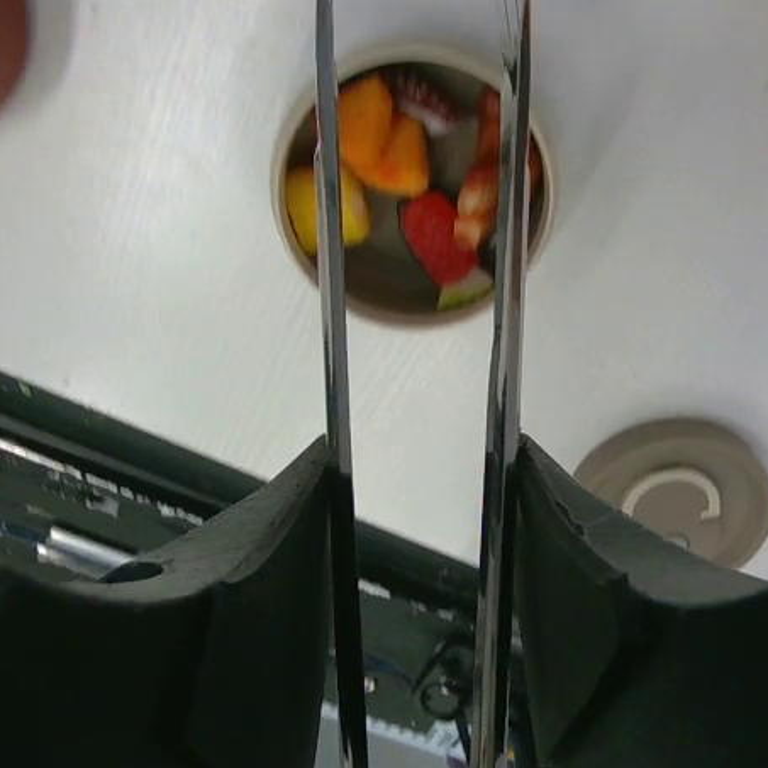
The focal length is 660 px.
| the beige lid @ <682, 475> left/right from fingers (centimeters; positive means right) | +13.8 |
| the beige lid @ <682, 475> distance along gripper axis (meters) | 0.099 |
